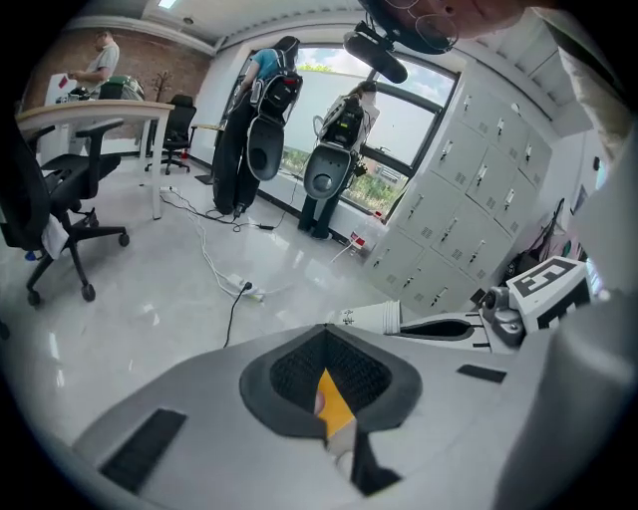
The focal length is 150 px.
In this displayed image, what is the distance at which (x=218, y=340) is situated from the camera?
442 millimetres

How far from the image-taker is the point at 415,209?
2.960 feet

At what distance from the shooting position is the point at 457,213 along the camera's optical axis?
78.9 cm

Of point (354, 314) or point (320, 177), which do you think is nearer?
point (354, 314)

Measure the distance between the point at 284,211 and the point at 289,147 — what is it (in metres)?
0.985

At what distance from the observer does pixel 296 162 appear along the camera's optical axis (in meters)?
1.889

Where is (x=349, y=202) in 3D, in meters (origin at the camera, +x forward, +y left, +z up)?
(1.744, -0.342, 0.607)

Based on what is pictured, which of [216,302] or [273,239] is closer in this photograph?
[216,302]

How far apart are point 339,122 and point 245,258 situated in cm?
119.8

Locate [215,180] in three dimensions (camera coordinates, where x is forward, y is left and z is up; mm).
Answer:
(981, 830, 572)

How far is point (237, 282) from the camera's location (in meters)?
0.643

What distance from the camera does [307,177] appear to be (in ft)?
3.635

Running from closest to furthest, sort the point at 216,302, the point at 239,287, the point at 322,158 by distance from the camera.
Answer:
the point at 216,302, the point at 239,287, the point at 322,158

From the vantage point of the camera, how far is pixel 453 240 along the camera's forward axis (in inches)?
33.39

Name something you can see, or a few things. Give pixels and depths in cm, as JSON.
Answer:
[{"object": "cup", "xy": [371, 318], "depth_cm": 16.3}]

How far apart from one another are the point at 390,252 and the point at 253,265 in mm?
935

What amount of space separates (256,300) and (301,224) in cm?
97.4

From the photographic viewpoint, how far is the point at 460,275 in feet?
2.898
